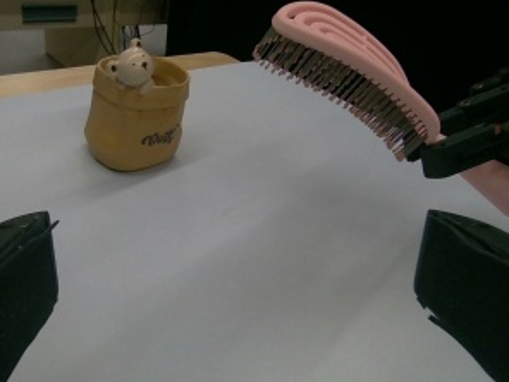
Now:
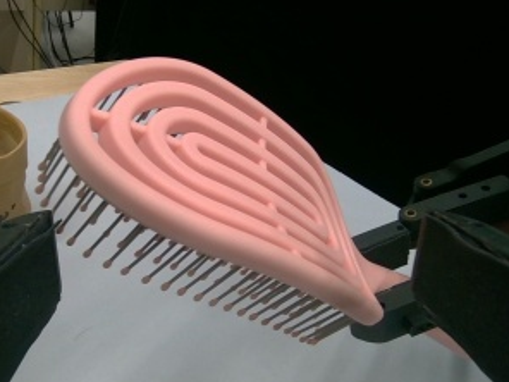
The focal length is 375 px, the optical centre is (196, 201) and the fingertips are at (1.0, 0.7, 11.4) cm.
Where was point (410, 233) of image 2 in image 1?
[464, 113]
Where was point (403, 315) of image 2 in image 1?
[458, 151]
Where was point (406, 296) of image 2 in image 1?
[462, 135]
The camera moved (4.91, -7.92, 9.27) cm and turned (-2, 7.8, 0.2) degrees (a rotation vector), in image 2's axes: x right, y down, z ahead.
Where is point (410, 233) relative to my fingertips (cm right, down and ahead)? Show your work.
Match in image 1: (464, 113)
Lens distortion: small
With the camera's turn undone = (464, 113) rotated by (2, -7.8, -0.2) degrees = (395, 106)
Shift in y = 106 - 233 = -127 px
Pixels from centre = 106 - 201 = -95 px
Depth = (focal length × move down - pixels from centre × move ahead) / shift = (375 × (-7.92) - (-95) × 9.27) / (-127) = (-2970 - (-880.65)) / (-127) = -2089.35 / (-127) = 16.5 cm
Right of the camera = (x - centre x) × depth / focal length = (410 - 196) × 16.5 / 375 = 9.4 cm
Down from the camera = (y - centre y) × depth / focal length = (233 - 201) × 16.5 / 375 = 1.4 cm
From the fingertips = (right, down, depth) - fingertips = (9.4, 1.4, 16.5) - (1.0, 0.7, 11.4) = (8.4, 0.7, 5.1) cm
Between the fingers? no
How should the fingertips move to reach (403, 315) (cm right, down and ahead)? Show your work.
Match in image 1: (458, 151)
Lens distortion: small
With the camera's turn undone = (458, 151) rotated by (2, -7.8, -0.2) degrees = (389, 141)
Shift in y = 141 - 315 = -174 px
Pixels from centre = 141 - 201 = -60 px
Depth = (focal length × move down - pixels from centre × move ahead) / shift = (375 × (-7.92) - (-60) × 9.27) / (-174) = (-2970 - (-556.2)) / (-174) = -2413.8 / (-174) = 13.9 cm
Right of the camera = (x - centre x) × depth / focal length = (403 - 196) × 13.9 / 375 = 7.7 cm
Down from the camera = (y - centre y) × depth / focal length = (315 - 201) × 13.9 / 375 = 4.2 cm
From the fingertips = (right, down, depth) - fingertips = (7.7, 4.2, 13.9) - (1.0, 0.7, 11.4) = (6.7, 3.5, 2.5) cm
Between the fingers? no
